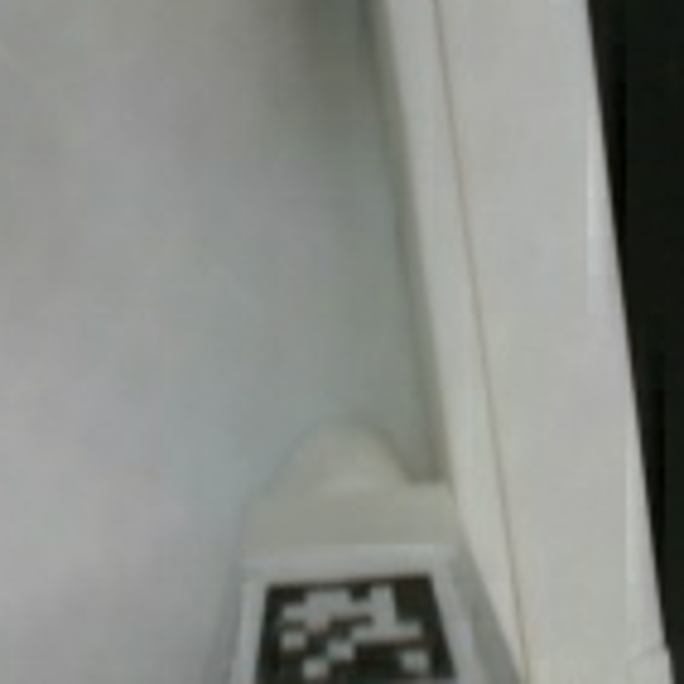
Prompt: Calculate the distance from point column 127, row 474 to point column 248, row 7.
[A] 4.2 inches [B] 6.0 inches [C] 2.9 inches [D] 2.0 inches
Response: D

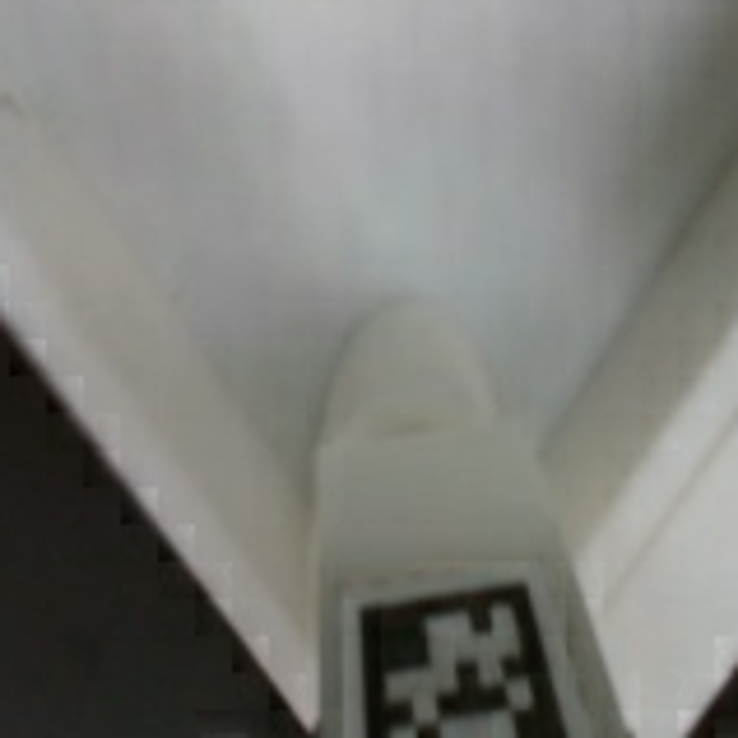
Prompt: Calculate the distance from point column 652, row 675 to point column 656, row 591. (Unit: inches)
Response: 0.4 inches

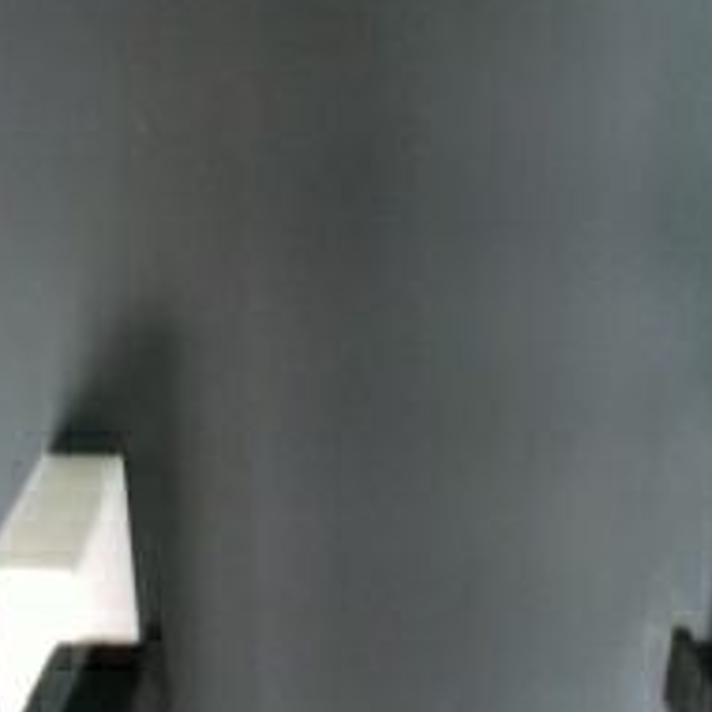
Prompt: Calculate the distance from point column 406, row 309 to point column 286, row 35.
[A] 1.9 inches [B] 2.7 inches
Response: A

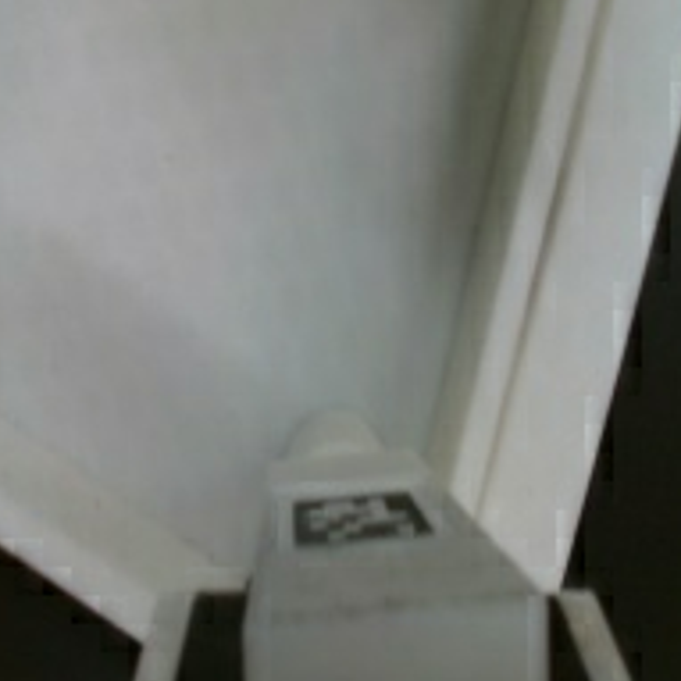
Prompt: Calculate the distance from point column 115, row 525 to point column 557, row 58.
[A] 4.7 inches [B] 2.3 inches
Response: A

